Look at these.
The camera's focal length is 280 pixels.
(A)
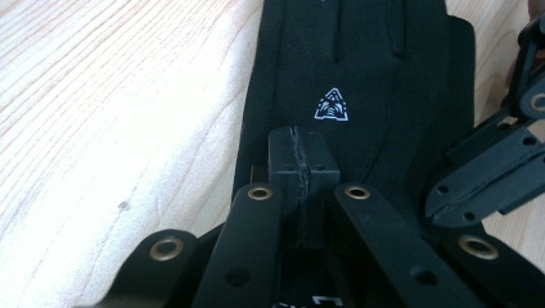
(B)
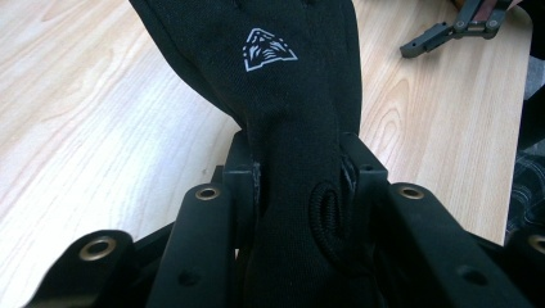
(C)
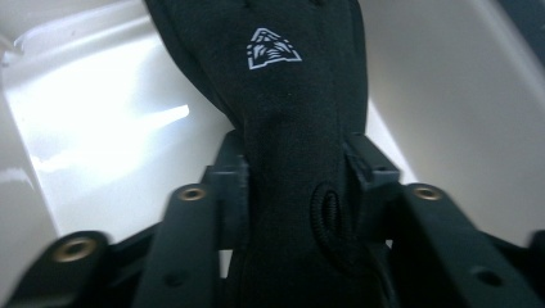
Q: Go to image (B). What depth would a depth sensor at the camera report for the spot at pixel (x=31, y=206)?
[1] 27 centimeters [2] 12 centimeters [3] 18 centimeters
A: 3
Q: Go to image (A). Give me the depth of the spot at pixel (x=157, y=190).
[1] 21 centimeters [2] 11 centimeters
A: 2
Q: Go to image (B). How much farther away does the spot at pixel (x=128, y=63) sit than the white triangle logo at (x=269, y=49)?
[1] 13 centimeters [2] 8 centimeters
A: 1
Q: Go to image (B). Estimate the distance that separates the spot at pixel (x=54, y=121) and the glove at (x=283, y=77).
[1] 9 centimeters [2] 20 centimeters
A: 2
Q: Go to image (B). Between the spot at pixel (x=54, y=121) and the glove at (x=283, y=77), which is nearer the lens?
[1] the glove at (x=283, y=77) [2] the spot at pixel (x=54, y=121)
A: 1
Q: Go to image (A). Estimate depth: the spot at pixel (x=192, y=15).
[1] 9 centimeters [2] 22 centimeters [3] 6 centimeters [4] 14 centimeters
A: 4
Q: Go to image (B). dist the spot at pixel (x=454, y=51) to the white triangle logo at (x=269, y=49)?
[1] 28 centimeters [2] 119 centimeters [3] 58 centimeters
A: 1
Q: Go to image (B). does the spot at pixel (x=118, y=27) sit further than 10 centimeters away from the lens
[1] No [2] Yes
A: 2
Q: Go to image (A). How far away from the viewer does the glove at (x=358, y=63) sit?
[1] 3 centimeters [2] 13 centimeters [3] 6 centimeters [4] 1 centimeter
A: 2
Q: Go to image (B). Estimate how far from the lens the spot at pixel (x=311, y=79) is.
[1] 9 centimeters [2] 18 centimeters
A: 1
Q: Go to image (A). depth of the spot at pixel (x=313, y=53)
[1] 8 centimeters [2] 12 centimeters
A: 2
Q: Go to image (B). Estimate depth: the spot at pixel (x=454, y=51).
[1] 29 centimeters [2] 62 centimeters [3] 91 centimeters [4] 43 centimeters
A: 1
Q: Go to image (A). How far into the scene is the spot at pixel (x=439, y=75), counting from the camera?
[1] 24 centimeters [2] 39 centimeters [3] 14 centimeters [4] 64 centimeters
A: 3
